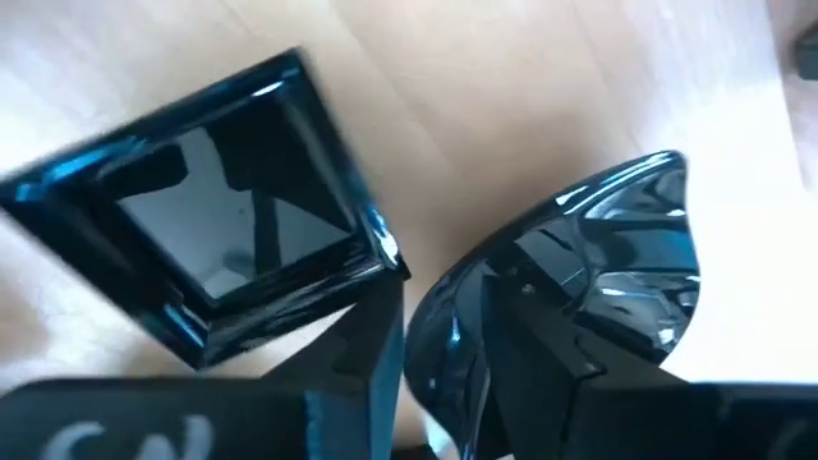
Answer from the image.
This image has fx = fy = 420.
Should you shift left or right to be lined up with the tilted square plate at (211,261)?
Answer:
left
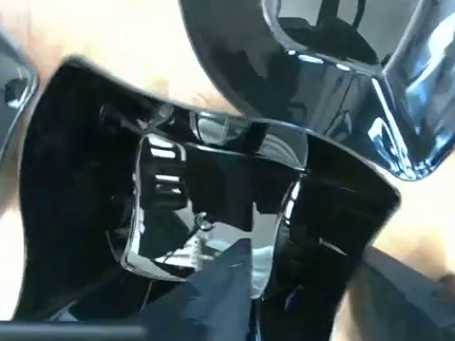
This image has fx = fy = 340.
Should you shift left or right to be lined up with the square plate at (191,202)?
Answer:
left
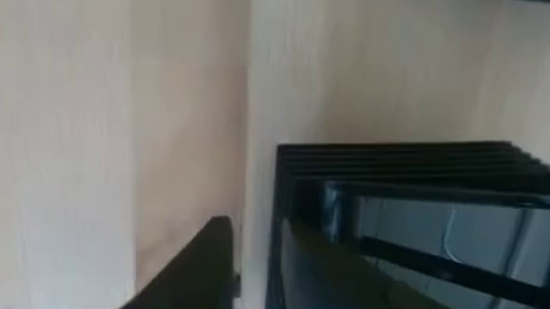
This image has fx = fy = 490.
Should you shift left or right to be lined up with the square black plate at (447,257)?
Answer:
right
